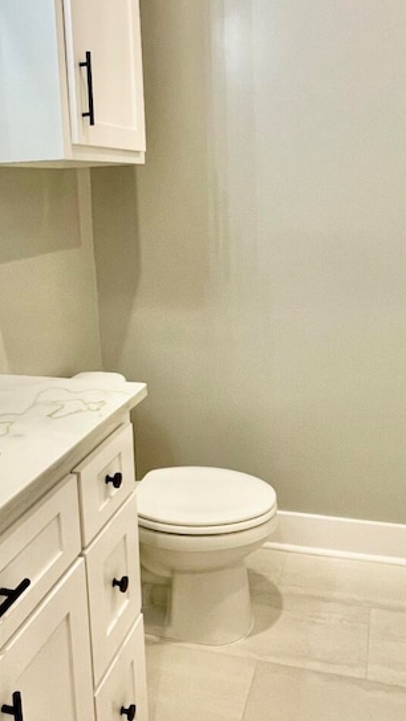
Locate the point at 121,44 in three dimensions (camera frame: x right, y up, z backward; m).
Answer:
(-0.22, 0.85, -1.61)

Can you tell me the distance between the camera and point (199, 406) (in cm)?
224

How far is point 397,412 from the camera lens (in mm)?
2041

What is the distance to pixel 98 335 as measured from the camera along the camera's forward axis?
227 cm

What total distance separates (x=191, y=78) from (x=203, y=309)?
0.75m

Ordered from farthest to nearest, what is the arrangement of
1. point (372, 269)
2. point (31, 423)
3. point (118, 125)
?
point (372, 269) → point (118, 125) → point (31, 423)

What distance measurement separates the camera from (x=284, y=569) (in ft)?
7.22

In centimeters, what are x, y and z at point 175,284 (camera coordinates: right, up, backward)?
(-9, 27, -214)

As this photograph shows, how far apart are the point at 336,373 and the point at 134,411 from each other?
0.73 metres

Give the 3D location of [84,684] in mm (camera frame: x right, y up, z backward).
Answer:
(-200, -538, -1178)

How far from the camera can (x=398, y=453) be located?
208cm

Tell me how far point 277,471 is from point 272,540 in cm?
26

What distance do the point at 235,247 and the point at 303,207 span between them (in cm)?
25

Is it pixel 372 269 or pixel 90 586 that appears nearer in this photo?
pixel 90 586

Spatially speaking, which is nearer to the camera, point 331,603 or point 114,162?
point 114,162

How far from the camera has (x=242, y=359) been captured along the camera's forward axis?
7.05ft

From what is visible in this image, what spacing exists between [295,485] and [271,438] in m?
0.18

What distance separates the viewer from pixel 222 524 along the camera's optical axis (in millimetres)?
1688

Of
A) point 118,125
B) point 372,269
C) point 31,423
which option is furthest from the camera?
point 372,269

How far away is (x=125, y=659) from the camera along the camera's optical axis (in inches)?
54.2

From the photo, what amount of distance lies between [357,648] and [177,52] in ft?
5.97

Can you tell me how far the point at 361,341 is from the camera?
2.01 metres

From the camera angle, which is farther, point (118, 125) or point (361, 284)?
point (361, 284)
